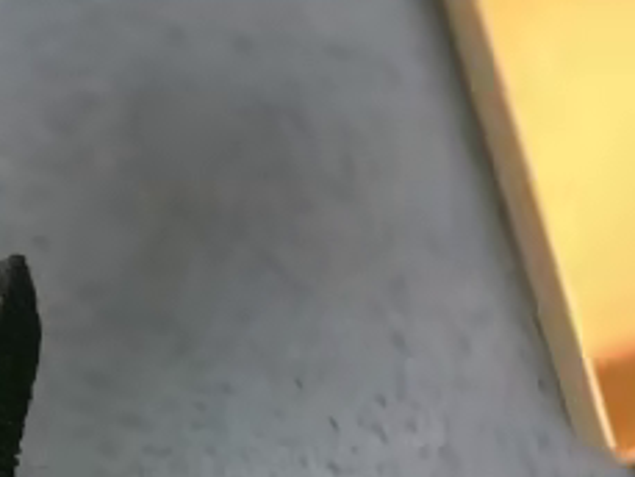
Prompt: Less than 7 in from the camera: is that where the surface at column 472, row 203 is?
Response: no

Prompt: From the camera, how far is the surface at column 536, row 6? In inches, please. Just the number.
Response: 14.2

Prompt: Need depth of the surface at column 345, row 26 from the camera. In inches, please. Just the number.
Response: 14.5

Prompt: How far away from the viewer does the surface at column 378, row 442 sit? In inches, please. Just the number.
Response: 13.4

